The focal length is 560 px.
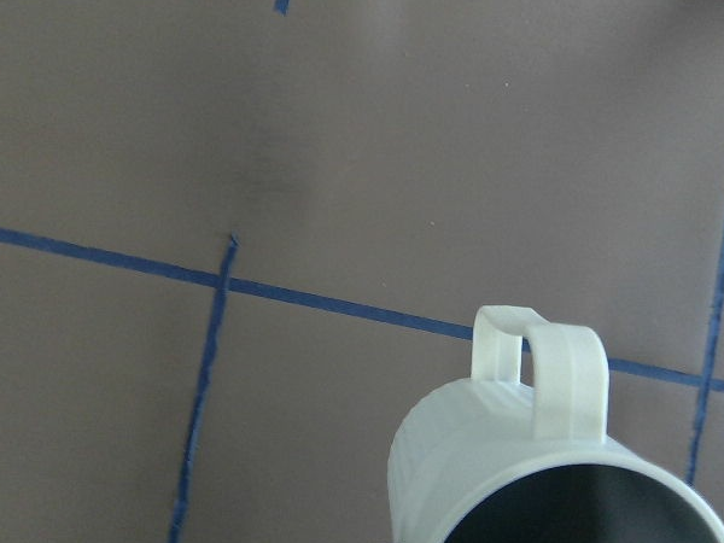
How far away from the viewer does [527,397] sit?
0.618ft

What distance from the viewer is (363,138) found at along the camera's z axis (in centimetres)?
43.8

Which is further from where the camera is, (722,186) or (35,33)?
(722,186)

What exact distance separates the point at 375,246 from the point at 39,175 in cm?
25.8

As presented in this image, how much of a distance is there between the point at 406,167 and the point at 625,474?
0.300 meters

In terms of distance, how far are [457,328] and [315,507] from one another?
174 mm

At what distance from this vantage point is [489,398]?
187 millimetres

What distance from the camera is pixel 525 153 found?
1.462 ft

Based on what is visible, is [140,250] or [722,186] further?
[722,186]

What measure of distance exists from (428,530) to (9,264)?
15.62 inches

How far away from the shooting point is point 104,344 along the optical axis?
0.420m

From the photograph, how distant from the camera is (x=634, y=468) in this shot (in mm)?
169

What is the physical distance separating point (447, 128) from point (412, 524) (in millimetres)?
345

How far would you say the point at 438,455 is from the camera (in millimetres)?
167

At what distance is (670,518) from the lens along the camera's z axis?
17.3 cm

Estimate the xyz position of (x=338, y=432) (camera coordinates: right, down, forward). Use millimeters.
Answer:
(-18, 123, 427)

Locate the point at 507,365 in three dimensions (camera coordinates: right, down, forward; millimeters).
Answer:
(55, 35, 211)

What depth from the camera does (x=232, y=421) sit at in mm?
423

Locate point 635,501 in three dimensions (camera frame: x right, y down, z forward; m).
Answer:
(0.089, 0.075, 0.181)

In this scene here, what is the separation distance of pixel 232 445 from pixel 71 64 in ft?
1.025
